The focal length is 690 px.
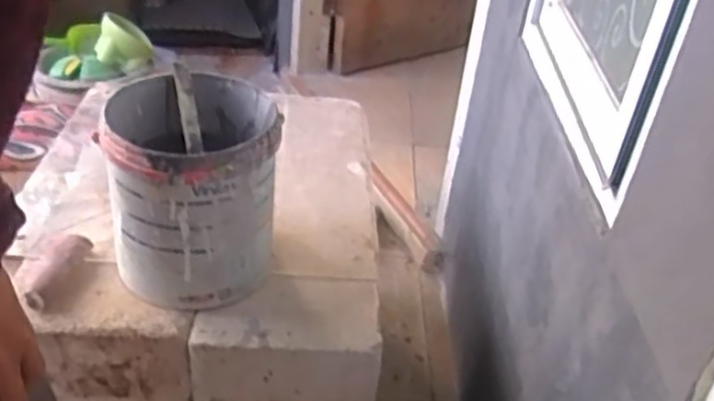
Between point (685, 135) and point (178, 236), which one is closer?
point (685, 135)

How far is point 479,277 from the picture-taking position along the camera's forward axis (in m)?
1.117

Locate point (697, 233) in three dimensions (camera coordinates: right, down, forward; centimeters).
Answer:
(22.1, 2.1, 44.4)

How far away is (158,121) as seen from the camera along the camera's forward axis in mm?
768

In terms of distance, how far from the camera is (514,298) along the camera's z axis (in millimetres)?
873

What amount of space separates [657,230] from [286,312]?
1.331ft

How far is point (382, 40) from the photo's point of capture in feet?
7.117

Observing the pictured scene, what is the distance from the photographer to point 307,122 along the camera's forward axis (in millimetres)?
1126

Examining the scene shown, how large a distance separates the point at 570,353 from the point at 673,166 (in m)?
0.225

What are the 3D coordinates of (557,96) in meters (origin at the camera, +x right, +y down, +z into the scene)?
(0.229, -0.119, 0.784)

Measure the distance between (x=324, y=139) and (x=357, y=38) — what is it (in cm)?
111.2

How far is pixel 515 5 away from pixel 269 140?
0.533 metres

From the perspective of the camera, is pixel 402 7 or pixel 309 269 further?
pixel 402 7

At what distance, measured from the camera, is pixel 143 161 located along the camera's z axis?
0.626 meters

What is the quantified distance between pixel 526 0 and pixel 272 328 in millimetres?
590

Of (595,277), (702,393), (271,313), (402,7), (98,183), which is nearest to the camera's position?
(702,393)

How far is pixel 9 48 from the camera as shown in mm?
355

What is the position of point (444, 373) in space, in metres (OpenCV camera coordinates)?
(0.160, 0.315, 1.247)

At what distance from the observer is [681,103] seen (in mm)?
467

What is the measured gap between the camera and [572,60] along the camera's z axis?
76.9 centimetres

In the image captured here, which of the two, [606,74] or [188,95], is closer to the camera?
[606,74]

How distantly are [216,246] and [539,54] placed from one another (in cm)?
49.3

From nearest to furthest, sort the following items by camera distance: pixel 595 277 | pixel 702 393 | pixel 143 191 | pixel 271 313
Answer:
pixel 702 393, pixel 595 277, pixel 143 191, pixel 271 313
